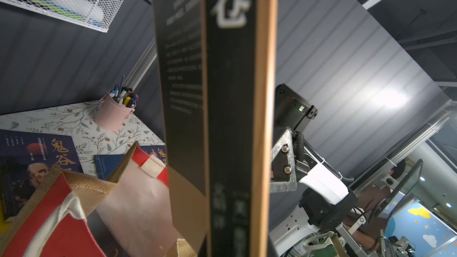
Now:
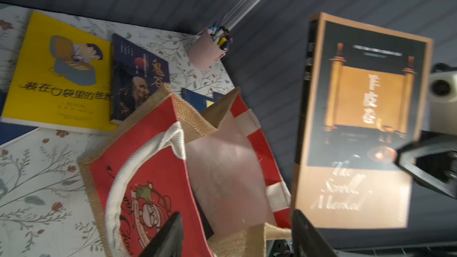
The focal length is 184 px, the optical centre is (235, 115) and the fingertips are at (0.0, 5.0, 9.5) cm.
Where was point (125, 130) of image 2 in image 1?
[22, 221]
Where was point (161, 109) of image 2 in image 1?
[55, 187]
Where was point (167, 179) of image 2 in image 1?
[76, 244]
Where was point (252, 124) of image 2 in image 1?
[157, 165]
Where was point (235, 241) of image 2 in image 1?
out of view
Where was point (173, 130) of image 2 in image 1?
[69, 199]
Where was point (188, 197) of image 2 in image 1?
[95, 248]
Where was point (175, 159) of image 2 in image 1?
[76, 222]
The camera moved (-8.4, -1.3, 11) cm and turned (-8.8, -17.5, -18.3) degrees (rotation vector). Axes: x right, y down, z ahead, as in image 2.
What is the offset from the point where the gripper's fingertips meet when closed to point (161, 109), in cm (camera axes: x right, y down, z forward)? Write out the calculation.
Match in image 1: (55, 187)
Lens distortion: small
Without the rotation = (55, 187) rotated by (8.8, 17.5, 18.3) degrees = (138, 107)
Disparity in x = 138 − 161 = -23 px
Pixels from centre = 138 − 235 = -97 px
Depth = (focal length × move right − pixels from centre × move ahead) / disparity = (184 × (-8.4) − (-97) × 11) / (-23) = (-1545.6 − (-1067)) / (-23) = -478.6 / (-23) = 20.8 cm
Right of the camera = (x − centre x) × depth / focal length = (161 − 235) × 20.8 / 184 = -8.4 cm
Down from the camera = (y − centre y) × depth / focal length = (109 − 115) × 20.8 / 184 = -0.7 cm
From the fingertips = (right, down, depth) − fingertips = (-8.4, -0.7, 20.8) − (0.0, 5.0, 9.5) = (-8.4, -5.7, 11.3) cm
Would the fingertips close on that exact spot? no
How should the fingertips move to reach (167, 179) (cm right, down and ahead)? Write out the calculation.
Match in image 1: (76, 244)
Lens distortion: small, but non-square pixels can throw off triangulation
Estimated depth ≈ 22.3 cm
Right of the camera ≈ -8.2 cm
Down from the camera ≈ 7.4 cm
From the fingertips = (right, down, depth) − fingertips = (-8.2, 7.4, 22.3) − (0.0, 5.0, 9.5) = (-8.2, 2.4, 12.8) cm
Would the fingertips close on that exact spot? no
